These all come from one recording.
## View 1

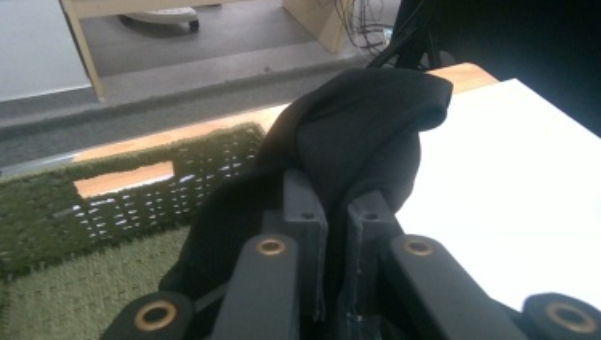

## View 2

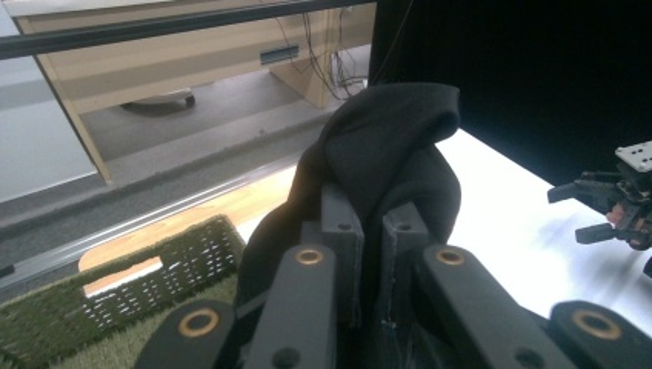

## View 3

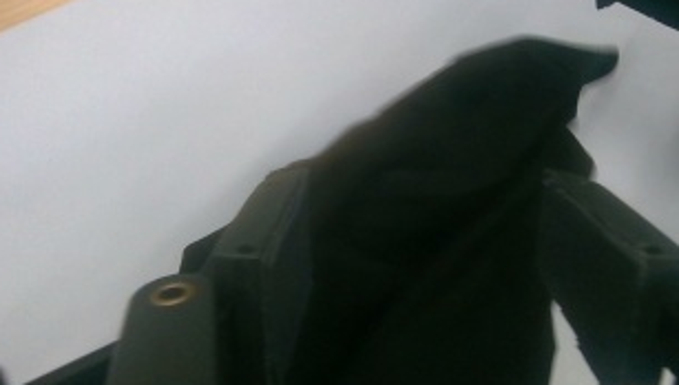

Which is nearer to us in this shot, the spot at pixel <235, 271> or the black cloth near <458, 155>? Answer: The spot at pixel <235, 271> and the black cloth near <458, 155> differ in depth, and the closer of them is the spot at pixel <235, 271>.
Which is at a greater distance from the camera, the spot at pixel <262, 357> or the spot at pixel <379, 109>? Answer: For the spot at pixel <262, 357> versus the spot at pixel <379, 109>, the deeper object is the spot at pixel <379, 109>.
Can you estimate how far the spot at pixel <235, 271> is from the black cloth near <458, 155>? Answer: The real-world distance between the black cloth near <458, 155> and the spot at pixel <235, 271> is approximately 9.4 in.
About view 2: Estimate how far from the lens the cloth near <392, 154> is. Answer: The cloth near <392, 154> appears at a camera distance of 3.7 in.
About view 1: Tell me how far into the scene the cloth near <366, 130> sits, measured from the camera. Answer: Measured from the camera, the cloth near <366, 130> is 3.7 in away.
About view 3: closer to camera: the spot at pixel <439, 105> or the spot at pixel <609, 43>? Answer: Between the spot at pixel <439, 105> and the spot at pixel <609, 43>, the lens is nearest to the spot at pixel <439, 105>.
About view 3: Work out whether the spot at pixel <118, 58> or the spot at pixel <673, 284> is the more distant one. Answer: Given the spot at pixel <118, 58> and the spot at pixel <673, 284>, the farther one from the lens is the spot at pixel <118, 58>.
